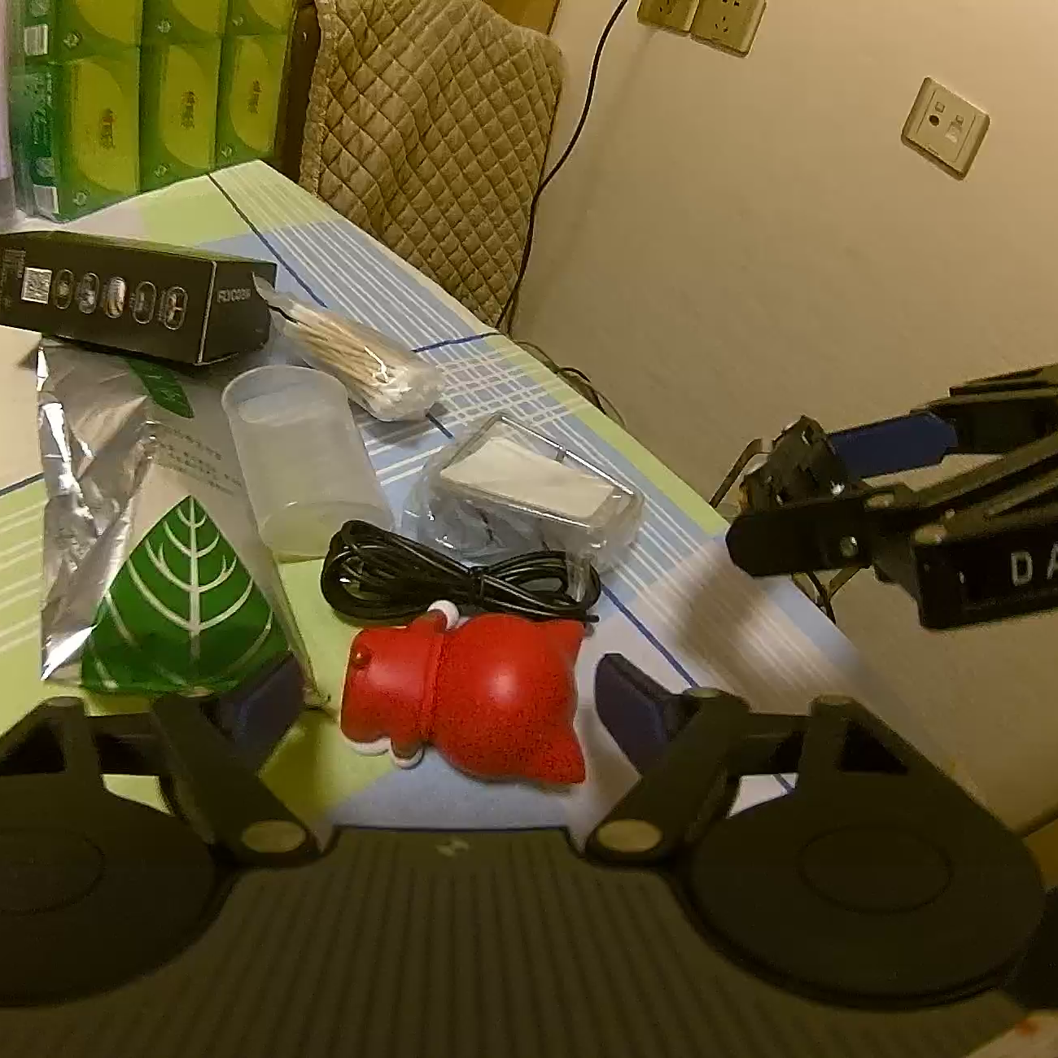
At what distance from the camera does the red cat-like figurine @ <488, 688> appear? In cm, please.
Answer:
That's 15 cm.
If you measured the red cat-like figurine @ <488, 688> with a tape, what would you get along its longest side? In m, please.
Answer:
My estimate is 0.06 m.
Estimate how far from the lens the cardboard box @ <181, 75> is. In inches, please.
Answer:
Around 14 in.
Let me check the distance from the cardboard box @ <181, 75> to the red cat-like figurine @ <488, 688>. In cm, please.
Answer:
~51 cm
